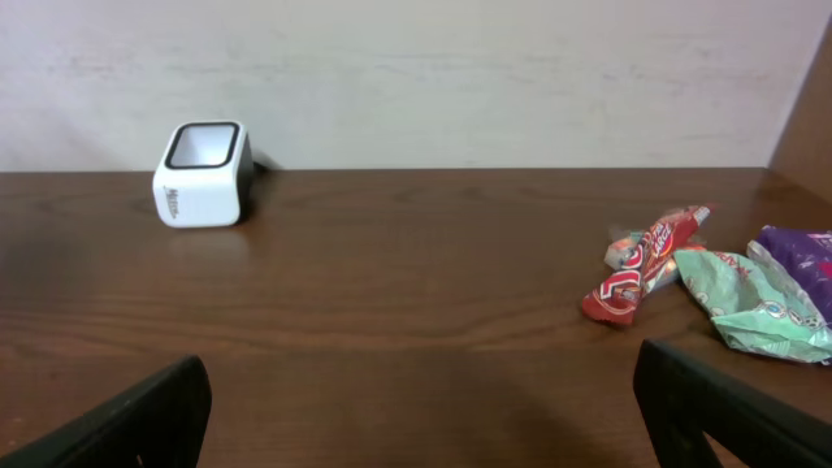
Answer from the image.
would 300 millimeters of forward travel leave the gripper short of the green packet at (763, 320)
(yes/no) No.
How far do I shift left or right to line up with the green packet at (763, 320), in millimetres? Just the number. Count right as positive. +248
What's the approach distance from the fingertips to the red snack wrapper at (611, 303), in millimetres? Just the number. 209
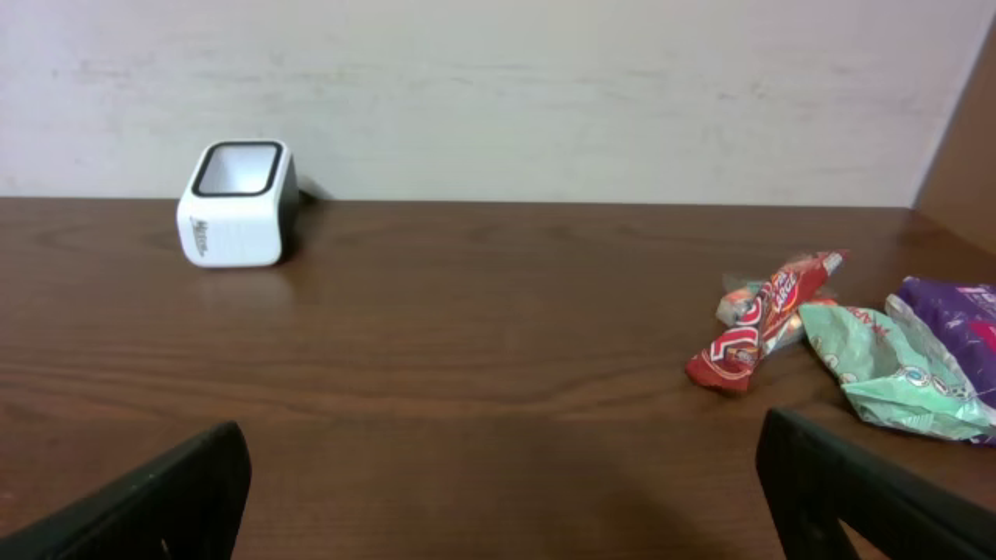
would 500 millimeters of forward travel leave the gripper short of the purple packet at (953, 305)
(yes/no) No.
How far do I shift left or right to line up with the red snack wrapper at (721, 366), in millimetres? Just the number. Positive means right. +151
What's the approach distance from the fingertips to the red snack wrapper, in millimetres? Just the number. 210
